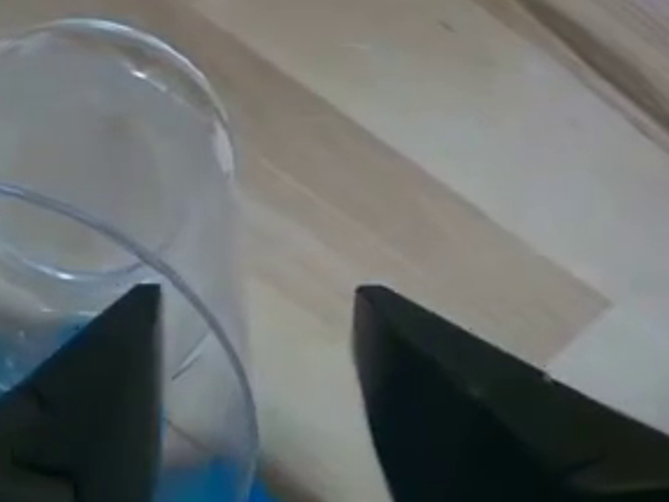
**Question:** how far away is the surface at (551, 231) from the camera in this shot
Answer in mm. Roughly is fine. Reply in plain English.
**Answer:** Estimated at 178 millimeters.

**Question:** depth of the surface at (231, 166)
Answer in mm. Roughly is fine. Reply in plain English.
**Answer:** That's 162 millimeters.

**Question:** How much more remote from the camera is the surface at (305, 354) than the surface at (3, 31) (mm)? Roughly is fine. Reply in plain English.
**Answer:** About 47 millimeters.

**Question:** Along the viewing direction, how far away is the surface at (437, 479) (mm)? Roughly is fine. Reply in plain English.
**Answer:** 86 millimeters or so.

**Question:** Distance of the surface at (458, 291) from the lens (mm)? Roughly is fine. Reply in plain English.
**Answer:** It's roughly 184 millimeters from the lens.

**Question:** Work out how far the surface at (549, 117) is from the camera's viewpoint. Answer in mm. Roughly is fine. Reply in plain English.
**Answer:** Its depth is about 164 millimeters.

